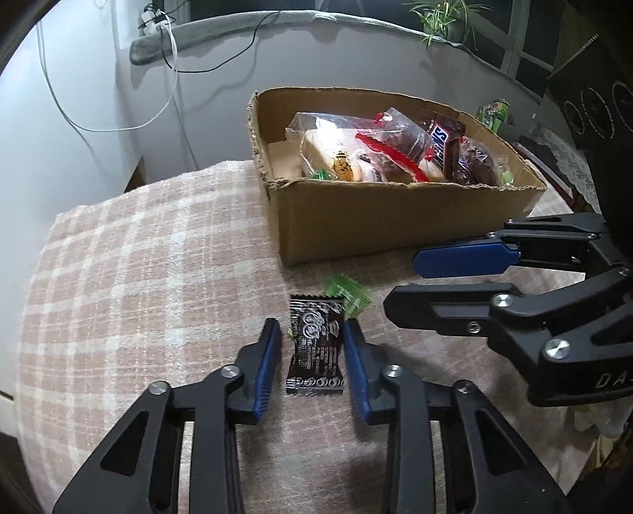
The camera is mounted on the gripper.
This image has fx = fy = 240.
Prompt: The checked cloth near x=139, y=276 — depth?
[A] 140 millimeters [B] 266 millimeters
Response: [A]

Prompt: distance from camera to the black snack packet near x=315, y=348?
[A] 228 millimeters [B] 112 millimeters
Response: [B]

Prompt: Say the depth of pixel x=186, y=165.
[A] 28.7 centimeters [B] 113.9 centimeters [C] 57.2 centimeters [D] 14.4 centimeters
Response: [C]

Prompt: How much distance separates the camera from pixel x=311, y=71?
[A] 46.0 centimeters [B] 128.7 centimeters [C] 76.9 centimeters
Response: [A]

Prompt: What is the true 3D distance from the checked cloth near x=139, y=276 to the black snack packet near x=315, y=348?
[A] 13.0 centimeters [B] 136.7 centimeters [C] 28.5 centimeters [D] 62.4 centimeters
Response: [A]

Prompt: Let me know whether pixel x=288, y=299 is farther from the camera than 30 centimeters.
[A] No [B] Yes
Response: [A]

